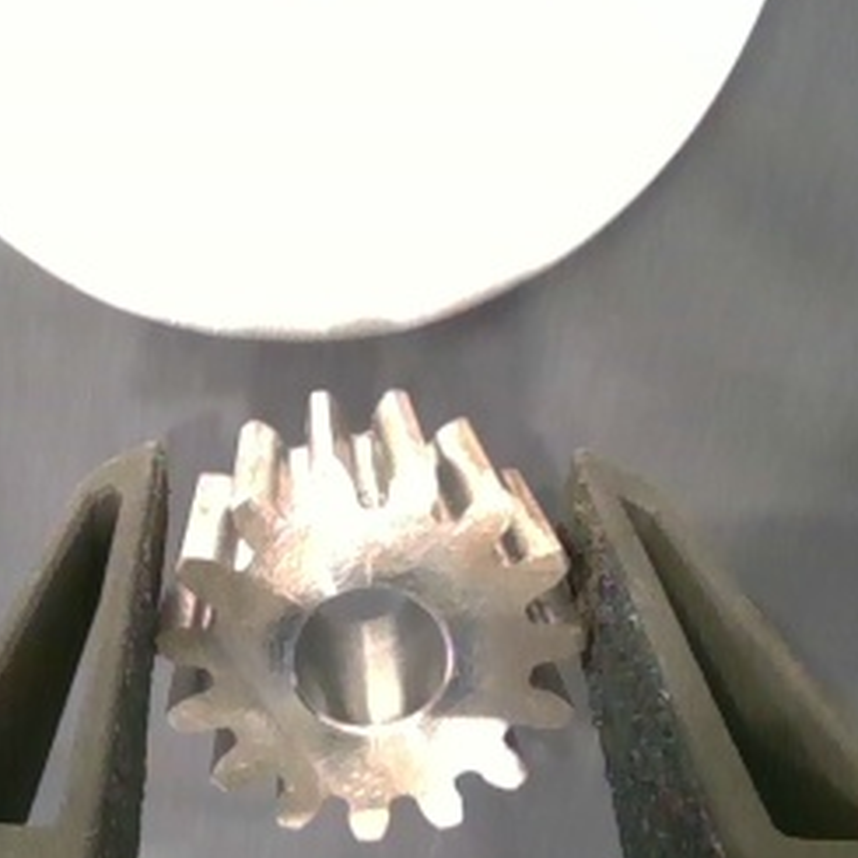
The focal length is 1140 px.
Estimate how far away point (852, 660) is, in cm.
18.7
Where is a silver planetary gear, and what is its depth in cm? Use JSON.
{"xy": [365, 667], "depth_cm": 11.7}
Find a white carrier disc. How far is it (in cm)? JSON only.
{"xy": [302, 138], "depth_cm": 16.1}
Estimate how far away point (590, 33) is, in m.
0.159
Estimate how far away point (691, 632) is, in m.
0.099
